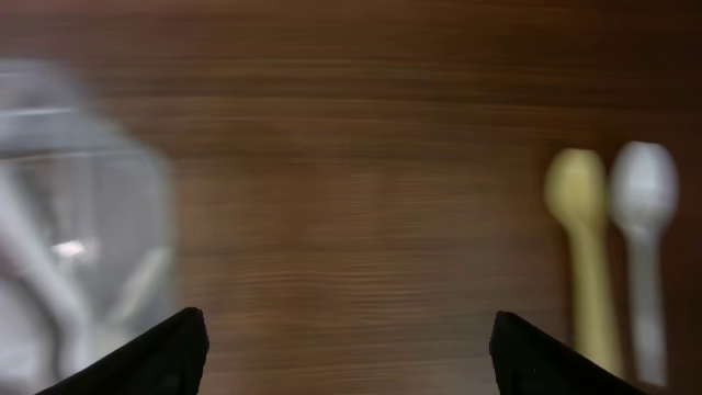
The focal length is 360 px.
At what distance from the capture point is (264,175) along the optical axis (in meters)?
0.226

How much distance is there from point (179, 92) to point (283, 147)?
0.073 m

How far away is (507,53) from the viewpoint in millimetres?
251

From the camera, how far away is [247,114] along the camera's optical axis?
0.745ft

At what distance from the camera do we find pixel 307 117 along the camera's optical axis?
0.759 feet

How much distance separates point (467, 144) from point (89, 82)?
0.245 meters

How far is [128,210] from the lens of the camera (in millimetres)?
215

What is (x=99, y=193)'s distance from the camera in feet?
0.700

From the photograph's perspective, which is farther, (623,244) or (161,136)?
(623,244)

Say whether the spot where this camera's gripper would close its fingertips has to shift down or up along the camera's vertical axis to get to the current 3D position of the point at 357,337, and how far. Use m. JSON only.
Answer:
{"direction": "down", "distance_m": 0.055}

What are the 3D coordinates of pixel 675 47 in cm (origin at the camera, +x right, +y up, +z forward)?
(24.8, 11.3, 26.7)

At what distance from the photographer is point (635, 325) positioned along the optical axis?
24.9cm

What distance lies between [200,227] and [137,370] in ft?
0.536

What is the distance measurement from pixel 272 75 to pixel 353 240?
120 millimetres

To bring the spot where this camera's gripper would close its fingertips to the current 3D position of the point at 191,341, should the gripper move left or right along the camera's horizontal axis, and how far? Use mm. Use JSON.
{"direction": "left", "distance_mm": 38}

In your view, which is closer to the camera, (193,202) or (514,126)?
(193,202)

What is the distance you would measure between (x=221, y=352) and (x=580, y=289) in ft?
0.792

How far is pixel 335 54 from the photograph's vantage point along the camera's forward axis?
0.236m

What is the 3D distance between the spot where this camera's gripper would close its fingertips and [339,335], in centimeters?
14.1

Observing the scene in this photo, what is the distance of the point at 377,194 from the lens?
234mm

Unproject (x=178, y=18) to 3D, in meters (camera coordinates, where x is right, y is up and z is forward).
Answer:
(-0.108, 0.114, 0.226)

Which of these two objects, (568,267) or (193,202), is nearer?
(193,202)

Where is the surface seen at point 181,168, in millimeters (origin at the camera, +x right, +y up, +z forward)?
(-103, 17, 220)

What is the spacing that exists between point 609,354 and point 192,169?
0.306m

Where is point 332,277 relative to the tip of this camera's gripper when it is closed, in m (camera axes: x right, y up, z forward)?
(-0.009, -0.016, 0.132)
